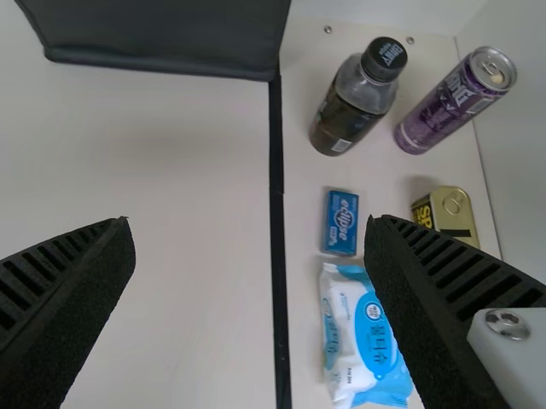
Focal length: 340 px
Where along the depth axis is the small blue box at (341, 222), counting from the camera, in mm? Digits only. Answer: 411
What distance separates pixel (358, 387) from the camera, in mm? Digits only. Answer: 328
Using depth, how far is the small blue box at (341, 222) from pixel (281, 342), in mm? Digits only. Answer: 156
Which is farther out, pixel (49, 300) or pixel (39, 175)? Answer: pixel (39, 175)
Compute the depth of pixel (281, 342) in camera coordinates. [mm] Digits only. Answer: 376
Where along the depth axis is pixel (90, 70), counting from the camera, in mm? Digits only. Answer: 434
